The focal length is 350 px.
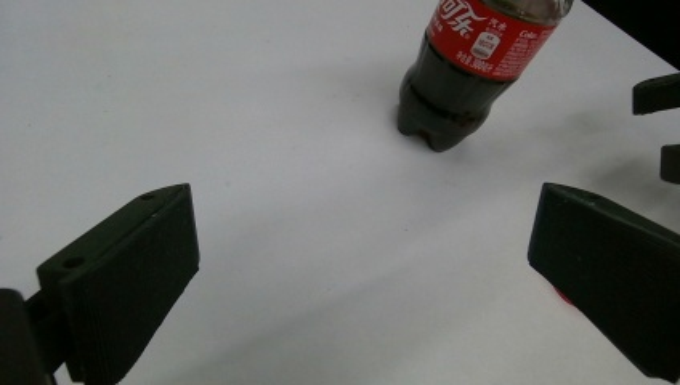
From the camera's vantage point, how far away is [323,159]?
0.713ft

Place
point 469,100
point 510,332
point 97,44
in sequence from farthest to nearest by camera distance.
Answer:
1. point 97,44
2. point 469,100
3. point 510,332

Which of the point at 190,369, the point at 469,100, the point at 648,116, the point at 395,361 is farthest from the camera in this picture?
the point at 648,116

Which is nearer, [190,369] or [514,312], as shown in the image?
[190,369]

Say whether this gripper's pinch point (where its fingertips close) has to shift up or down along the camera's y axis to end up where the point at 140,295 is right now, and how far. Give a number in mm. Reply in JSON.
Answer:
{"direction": "down", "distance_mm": 19}

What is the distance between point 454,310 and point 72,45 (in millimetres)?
282

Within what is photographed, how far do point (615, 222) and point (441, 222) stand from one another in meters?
0.14

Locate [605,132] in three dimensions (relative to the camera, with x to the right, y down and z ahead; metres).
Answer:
(0.239, -0.055, 0.311)

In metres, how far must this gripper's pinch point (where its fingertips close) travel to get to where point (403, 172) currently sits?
0.12

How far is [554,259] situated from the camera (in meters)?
0.09

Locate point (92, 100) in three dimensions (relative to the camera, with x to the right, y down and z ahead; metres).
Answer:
(-0.145, -0.054, 0.202)

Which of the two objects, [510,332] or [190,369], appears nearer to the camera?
[190,369]

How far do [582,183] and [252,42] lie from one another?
10.80 inches

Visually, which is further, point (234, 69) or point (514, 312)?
point (234, 69)

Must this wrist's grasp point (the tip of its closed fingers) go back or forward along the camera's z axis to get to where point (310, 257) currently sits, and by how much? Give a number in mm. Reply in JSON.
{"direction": "forward", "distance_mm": 67}

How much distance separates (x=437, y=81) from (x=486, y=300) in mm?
127

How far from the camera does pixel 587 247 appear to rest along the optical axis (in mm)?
78

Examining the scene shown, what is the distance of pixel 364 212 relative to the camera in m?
0.20

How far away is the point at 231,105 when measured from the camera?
226 mm

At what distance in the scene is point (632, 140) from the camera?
0.31 metres

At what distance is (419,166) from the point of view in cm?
23.3

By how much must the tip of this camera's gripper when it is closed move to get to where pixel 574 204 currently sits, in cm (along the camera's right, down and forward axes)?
(4.5, 0.1, -3.0)

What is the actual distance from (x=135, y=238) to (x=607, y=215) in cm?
9.8

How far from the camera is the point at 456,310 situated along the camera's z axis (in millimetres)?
181

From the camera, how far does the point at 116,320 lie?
6.3 centimetres

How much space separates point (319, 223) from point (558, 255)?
0.406 feet

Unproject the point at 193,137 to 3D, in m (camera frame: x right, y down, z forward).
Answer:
(-0.086, -0.033, 0.204)
